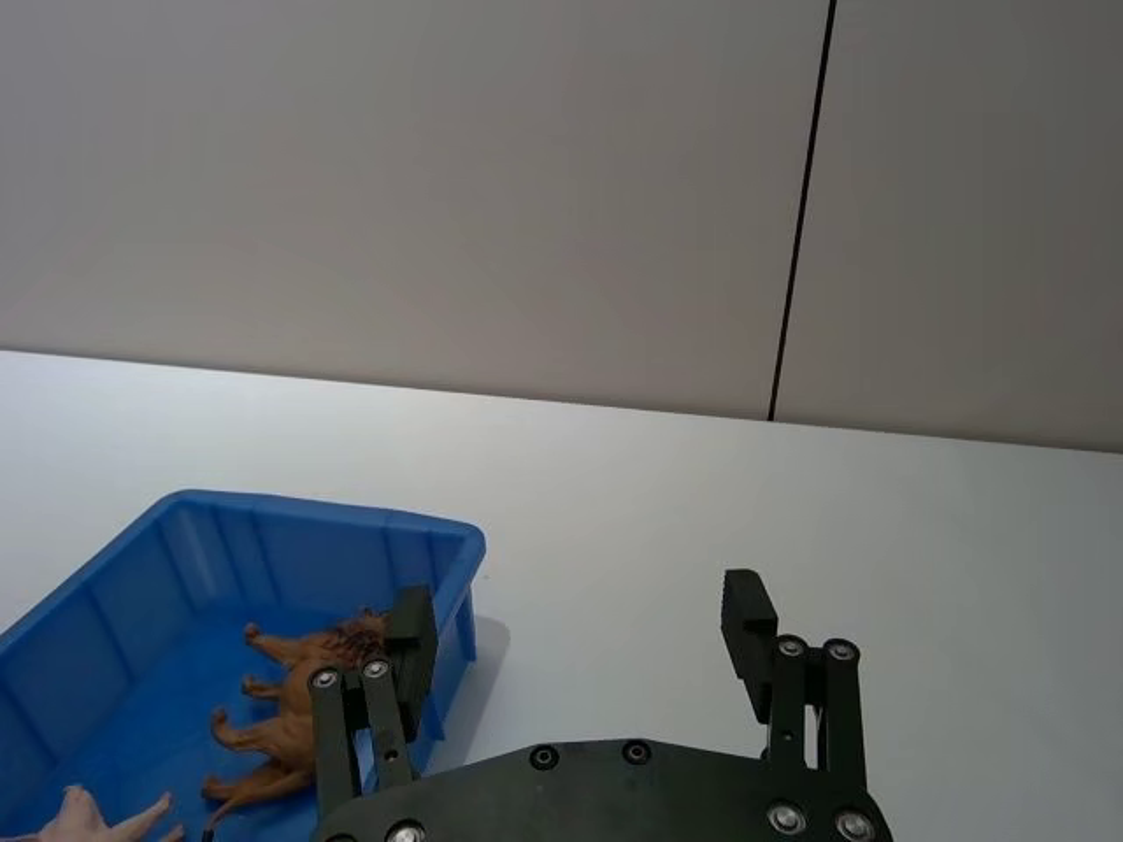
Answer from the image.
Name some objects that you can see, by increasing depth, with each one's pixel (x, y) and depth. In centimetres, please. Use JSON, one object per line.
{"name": "brown lion figurine", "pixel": [286, 739], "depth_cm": 29.4}
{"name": "blue plastic bin", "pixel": [111, 685], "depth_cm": 32.7}

